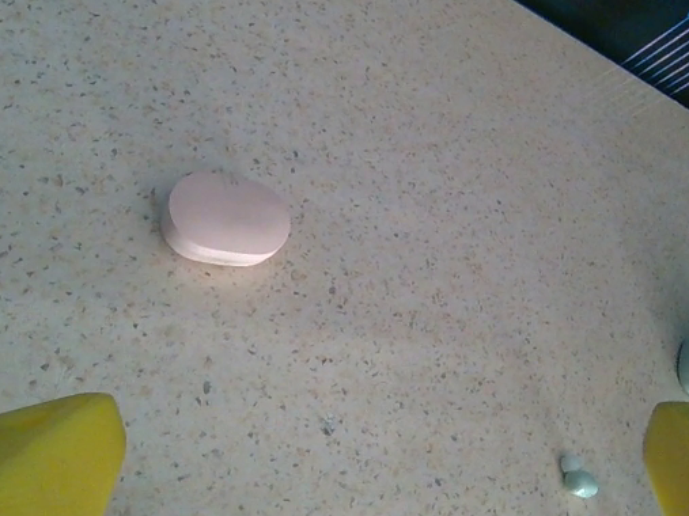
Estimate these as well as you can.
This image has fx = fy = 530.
**How far away from the viewer does pixel 407,228 sit, in inches?**
13.3

**Which is the more distant of pixel 436,239 and pixel 117,389?**
pixel 436,239

**What's the depth of pixel 465,189 in this frame, in inches?**
15.0

**Estimate the camera's range to pixel 265,500. (Unit: inches)**
9.5

**Report the depth value at pixel 451,393. (Unit: inches)**
12.4

**Has pixel 303,217 got more than 10 inches of space between it and the camera?**
Yep

**So how far is pixel 436,239 from pixel 117,389, in inches?**
8.2

